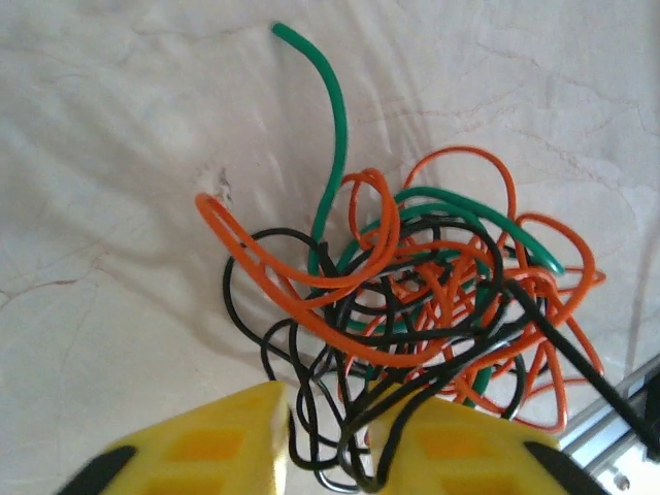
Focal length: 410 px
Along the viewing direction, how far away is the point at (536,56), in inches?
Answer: 5.6 in.
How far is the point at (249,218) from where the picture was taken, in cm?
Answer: 10.4 cm.
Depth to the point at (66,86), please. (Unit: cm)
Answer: 8.0 cm.
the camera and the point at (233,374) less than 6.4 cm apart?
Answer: No.
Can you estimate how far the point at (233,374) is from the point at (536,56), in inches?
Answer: 5.8 in.
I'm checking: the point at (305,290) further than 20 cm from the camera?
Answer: No.
